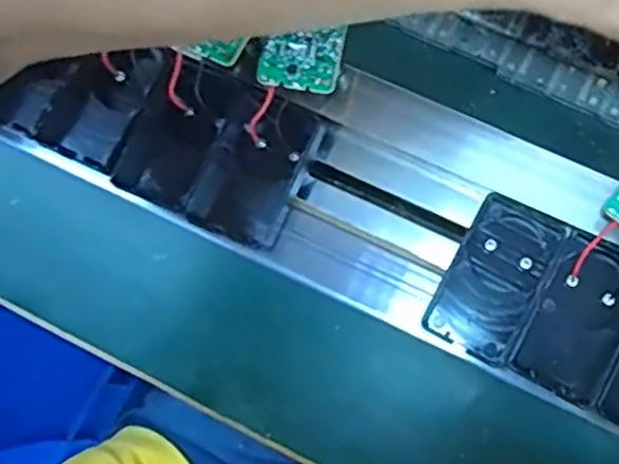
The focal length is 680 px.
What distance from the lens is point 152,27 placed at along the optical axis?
266 mm

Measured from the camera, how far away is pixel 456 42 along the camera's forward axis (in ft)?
1.30

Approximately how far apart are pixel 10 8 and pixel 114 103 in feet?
0.47

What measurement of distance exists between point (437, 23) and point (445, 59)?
22mm

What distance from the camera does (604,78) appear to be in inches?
14.33

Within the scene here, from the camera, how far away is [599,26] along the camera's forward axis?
260 mm

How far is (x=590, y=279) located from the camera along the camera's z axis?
0.31 m

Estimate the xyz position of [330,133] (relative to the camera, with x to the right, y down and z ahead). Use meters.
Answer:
(0.012, -0.052, 0.357)

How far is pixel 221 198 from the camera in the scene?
354 mm

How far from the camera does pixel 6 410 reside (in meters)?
0.69

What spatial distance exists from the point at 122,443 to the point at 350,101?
31.7 centimetres

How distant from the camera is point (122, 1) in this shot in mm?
255

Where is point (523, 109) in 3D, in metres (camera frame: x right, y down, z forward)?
(0.127, -0.073, 0.383)

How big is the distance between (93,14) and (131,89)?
0.14 m

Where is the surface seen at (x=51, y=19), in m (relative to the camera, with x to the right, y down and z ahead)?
(-0.087, -0.075, 0.257)

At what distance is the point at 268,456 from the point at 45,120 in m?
0.26

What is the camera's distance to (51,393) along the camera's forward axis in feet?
2.39
